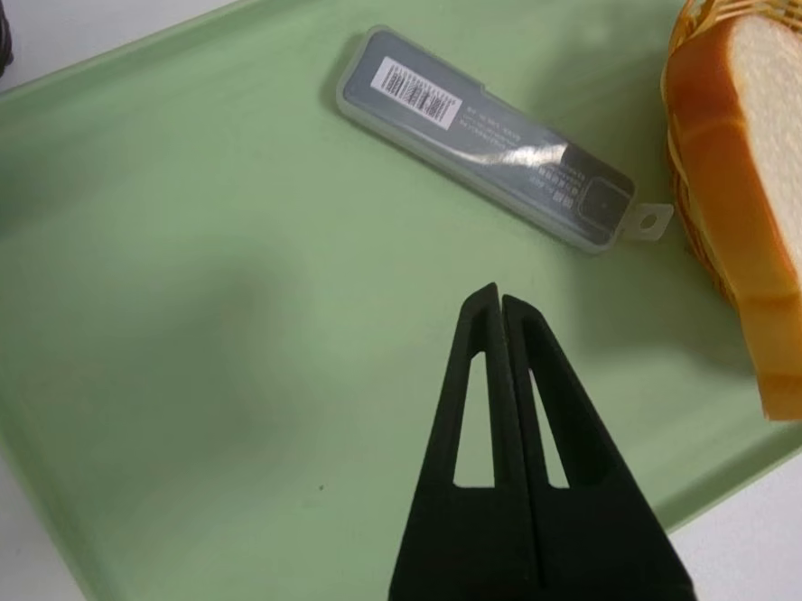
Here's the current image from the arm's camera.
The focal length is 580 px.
[request] Jaw opening for the slim grey barcode-labelled case at (497,150) (mm)?
[reply] 36 mm
[request] How far back from the lens is the slim grey barcode-labelled case at (497,150) (mm)?
[reply] 232 mm
[request] Can u tell how long the slim grey barcode-labelled case at (497,150) is
In mm, please.
[reply] 137 mm
[request] What distance is the tray at (144,360) from the camera at (mm)?
[reply] 222 mm
